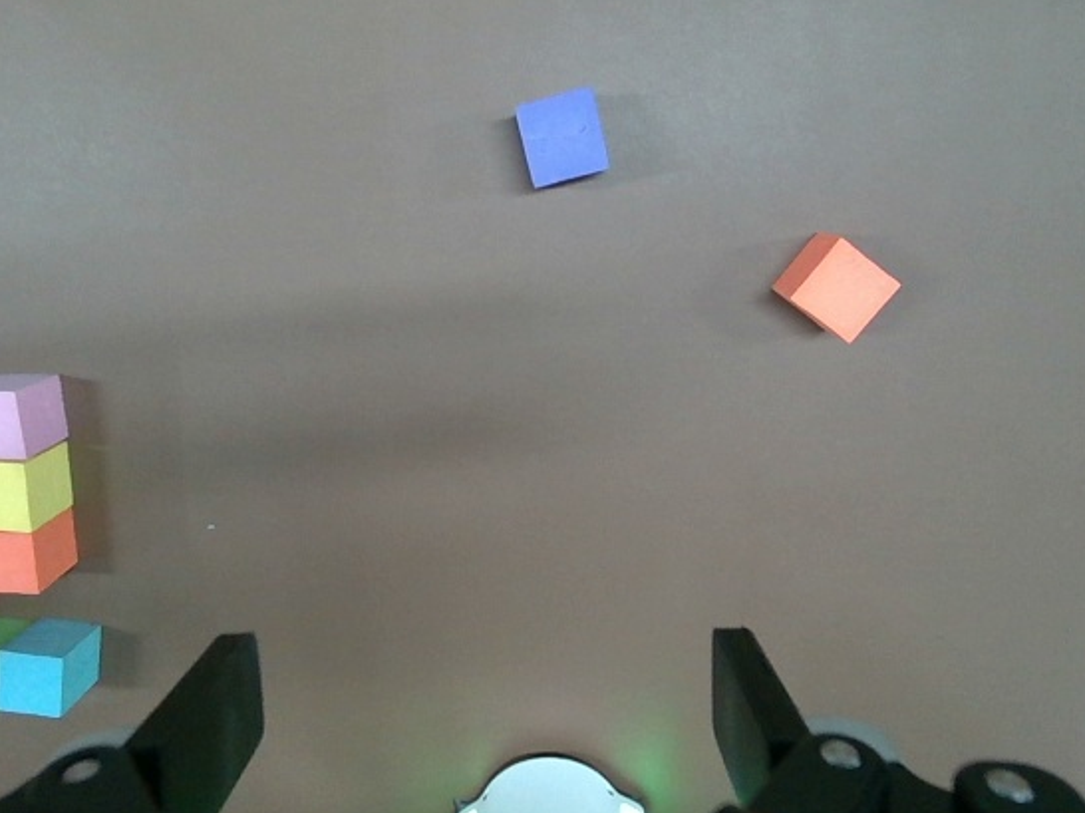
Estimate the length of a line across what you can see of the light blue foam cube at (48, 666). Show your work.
Physical size ~ 8.4 cm
Opposite edges: (44, 714), (53, 619)
Size in pixels = sqrt((53 - 44)**2 + (714 - 619)**2) = 95 px
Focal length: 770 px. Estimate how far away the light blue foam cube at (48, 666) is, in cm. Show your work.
Distance from the camera = focal length * physical size / size in pixels = 770 * 8.4 / 95 = 68.1 cm
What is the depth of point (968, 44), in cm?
59.6
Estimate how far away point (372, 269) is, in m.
0.652
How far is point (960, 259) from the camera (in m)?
0.634
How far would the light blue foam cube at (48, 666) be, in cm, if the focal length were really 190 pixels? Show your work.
Distance from the camera = focal length * physical size / size in pixels = 190 * 8.4 / 95 = 16.8 cm
